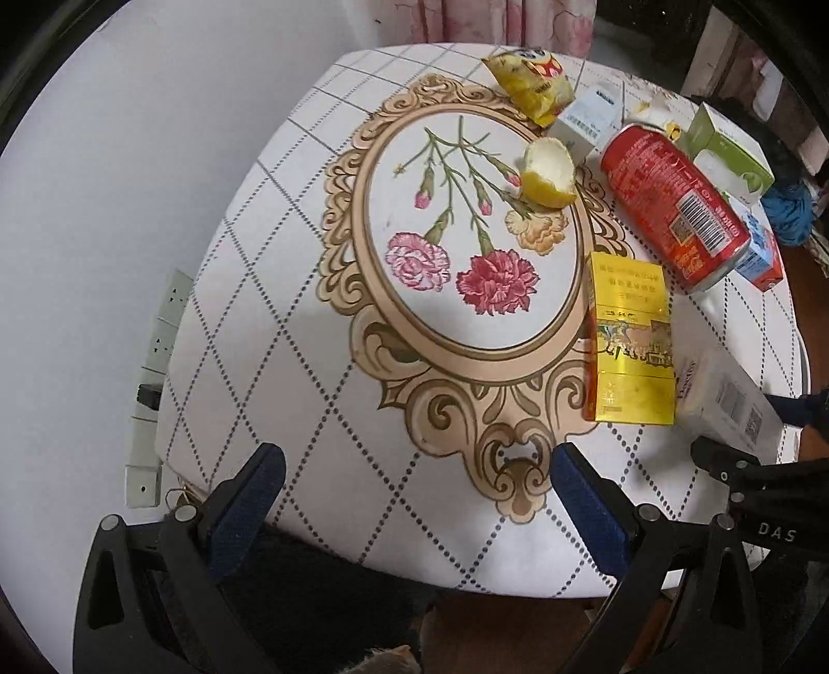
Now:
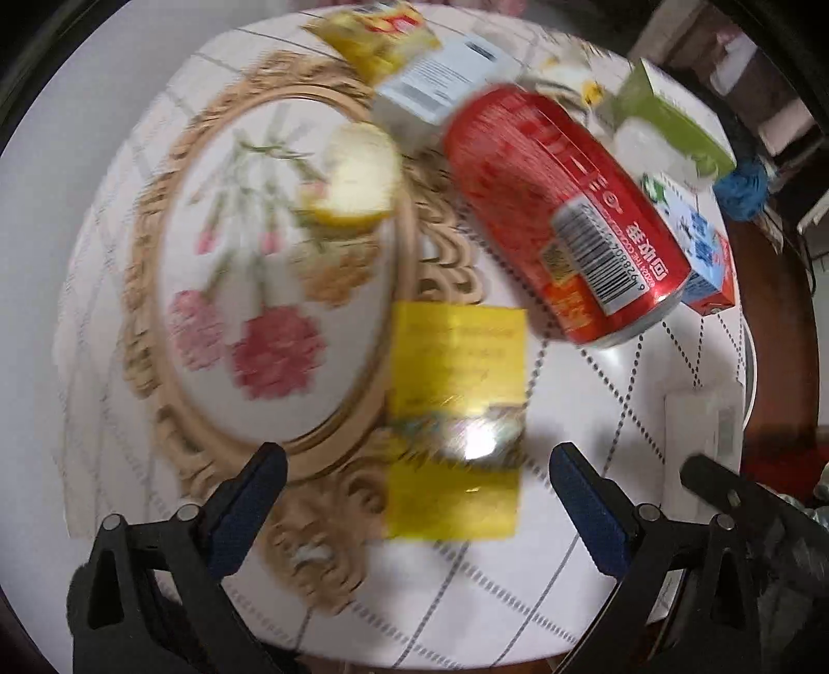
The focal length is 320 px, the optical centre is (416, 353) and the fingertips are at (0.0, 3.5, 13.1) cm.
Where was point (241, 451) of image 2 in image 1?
[464, 358]
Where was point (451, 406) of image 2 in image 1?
[631, 318]
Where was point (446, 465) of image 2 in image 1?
[632, 357]
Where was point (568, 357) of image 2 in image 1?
[688, 301]
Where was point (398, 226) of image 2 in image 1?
[576, 209]
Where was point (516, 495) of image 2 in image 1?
[671, 389]
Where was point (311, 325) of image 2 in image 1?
[527, 265]
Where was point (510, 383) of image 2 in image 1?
[660, 308]
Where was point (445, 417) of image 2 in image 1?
[628, 325]
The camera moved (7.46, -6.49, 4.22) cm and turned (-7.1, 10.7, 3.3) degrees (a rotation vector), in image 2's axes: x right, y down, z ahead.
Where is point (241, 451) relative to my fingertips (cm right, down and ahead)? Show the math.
Match in image 1: (464, 358)
Lens distortion: too large to triangulate
Estimated depth ≈ 12.8 cm
Right of the camera ≈ -8.1 cm
Down from the camera ≈ 4.6 cm
From the fingertips = (right, down, depth) - fingertips = (-8.1, 4.6, 12.8) - (0.0, 3.5, 13.1) = (-8.1, 1.1, -0.3) cm
Between the fingers? no
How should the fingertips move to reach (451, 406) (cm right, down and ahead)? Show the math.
Match in image 1: (631, 318)
Lens distortion: large, but it has little effect on this depth
With the camera's turn undone = (631, 318) rotated by (7.1, -10.7, -3.3) degrees = (554, 273)
Shift in y = 273 - 406 = -133 px
Pixels from centre = 273 - 353 = -80 px
Depth = (focal length * move down - pixels from centre * move ahead) / shift = (320 * (-6.49) - (-80) * 4.22) / (-133) = (-2076.8 - (-337.6)) / (-133) = -1739.2 / (-133) = 13.1 cm
Right of the camera = (x - centre x) * depth / focal length = (451 - 416) * 13.1 / 320 = 1.4 cm
Down from the camera = (y - centre y) * depth / focal length = (406 - 353) * 13.1 / 320 = 2.2 cm
From the fingertips = (right, down, depth) - fingertips = (1.4, 2.2, 13.1) - (0.0, 3.5, 13.1) = (1.4, -1.3, 0.0) cm
Between the fingers? maybe
